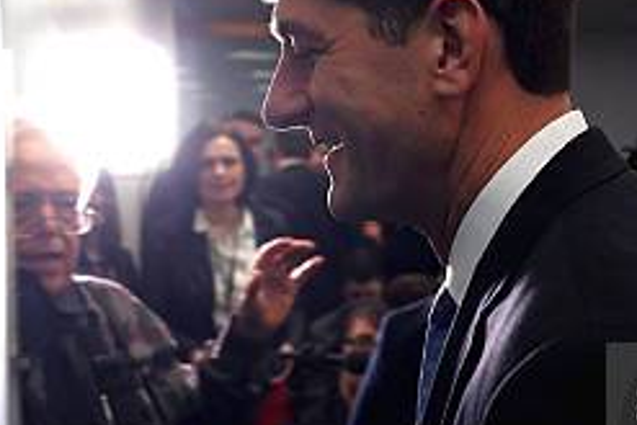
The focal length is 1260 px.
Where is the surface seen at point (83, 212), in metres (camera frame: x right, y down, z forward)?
(-0.46, 0.00, 2.57)

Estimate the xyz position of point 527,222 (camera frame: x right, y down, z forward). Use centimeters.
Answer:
(12, 1, 73)

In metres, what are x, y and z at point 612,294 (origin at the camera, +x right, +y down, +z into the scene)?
(0.15, 0.04, 0.63)

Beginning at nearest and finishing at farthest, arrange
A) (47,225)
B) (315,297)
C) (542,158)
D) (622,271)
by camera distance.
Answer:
(622,271) < (542,158) < (47,225) < (315,297)

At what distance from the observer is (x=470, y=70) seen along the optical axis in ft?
2.54

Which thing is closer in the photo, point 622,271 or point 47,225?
point 622,271

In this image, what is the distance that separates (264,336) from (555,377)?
1.95 m

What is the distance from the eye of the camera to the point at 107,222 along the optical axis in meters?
4.11

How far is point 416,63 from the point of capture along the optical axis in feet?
2.58

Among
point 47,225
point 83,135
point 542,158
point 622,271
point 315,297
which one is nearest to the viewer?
point 622,271

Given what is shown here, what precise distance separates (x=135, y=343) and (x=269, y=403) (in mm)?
374

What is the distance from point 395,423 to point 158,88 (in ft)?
19.4

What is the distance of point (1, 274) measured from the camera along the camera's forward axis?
1793 millimetres

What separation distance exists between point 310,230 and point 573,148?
301cm

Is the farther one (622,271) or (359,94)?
(359,94)

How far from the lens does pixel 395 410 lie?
3.68 ft

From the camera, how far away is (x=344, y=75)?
806mm

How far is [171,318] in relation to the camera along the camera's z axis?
3.56 metres

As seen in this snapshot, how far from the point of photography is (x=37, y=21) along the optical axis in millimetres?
4138

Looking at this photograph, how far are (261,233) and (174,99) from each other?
13.6ft

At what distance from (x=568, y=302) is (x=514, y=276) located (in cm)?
8

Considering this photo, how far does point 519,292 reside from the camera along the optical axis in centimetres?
68

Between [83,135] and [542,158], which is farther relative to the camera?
[83,135]
